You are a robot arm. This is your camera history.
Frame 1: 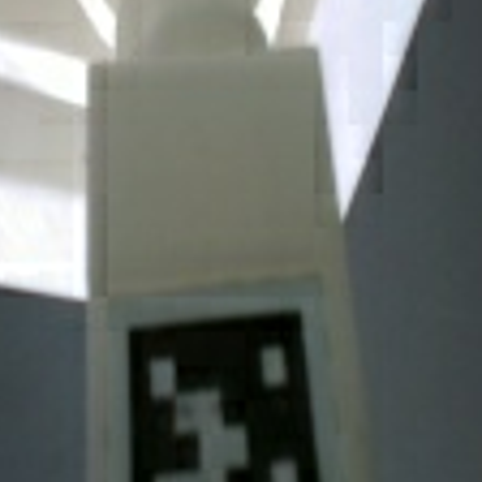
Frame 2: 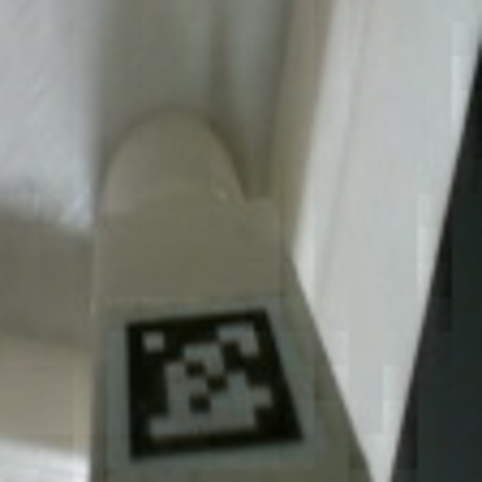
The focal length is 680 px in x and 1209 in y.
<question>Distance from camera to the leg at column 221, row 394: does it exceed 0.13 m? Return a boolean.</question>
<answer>False</answer>
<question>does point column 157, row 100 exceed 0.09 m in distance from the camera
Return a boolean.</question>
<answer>True</answer>
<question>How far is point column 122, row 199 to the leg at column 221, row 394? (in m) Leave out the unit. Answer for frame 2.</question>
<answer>0.060</answer>
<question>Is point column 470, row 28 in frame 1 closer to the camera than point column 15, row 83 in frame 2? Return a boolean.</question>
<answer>False</answer>
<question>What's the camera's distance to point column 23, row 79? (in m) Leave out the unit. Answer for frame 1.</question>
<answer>0.133</answer>
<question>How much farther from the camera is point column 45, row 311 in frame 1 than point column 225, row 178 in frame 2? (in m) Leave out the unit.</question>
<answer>0.061</answer>
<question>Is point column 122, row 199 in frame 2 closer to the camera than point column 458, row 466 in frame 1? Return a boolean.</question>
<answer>True</answer>
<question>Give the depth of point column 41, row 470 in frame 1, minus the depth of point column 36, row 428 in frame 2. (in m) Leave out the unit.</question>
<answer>0.101</answer>
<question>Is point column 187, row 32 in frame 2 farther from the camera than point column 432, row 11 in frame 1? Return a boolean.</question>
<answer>False</answer>
